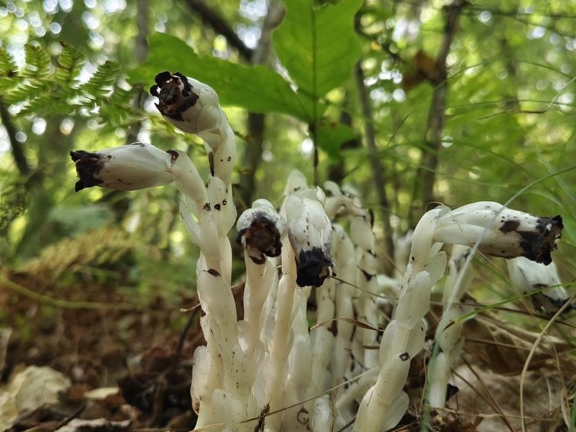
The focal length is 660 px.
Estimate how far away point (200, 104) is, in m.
0.18
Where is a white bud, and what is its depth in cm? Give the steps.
Location: (501, 230)
Edges: (436, 223), (557, 240)
Span in pixels = √((557 − 436)² + (240 − 223)²) = 122 px
True span ≈ 3.3 cm
Depth = focal length × true span ÷ span in pixels = 660 × 3.3 ÷ 122 = 17.9 cm
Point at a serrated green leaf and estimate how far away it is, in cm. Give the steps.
Location: (221, 77)
Edges: (149, 54), (304, 105)
Span in pixels = √((304 − 149)² + (105 − 54)²) = 163 px
True span ≈ 6.3 cm
Depth = focal length × true span ÷ span in pixels = 660 × 6.3 ÷ 163 = 25.5 cm
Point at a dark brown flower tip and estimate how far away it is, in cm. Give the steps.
Location: (541, 239)
Edges: (528, 258), (559, 215)
Span in pixels = √((559 − 528)² + (258 − 215)²) = 53 px
True span ≈ 1.4 cm
Depth = focal length × true span ÷ span in pixels = 660 × 1.4 ÷ 53 = 17.4 cm
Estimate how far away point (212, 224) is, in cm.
18.6
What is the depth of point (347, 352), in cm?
22.6
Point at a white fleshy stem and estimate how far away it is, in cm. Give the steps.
Location: (404, 331)
Edges: (375, 431), (438, 208)
Span in pixels = √((438 − 375)² + (431 − 208)²) = 232 px
True span ≈ 6.5 cm
Depth = focal length × true span ÷ span in pixels = 660 × 6.5 ÷ 232 = 18.5 cm
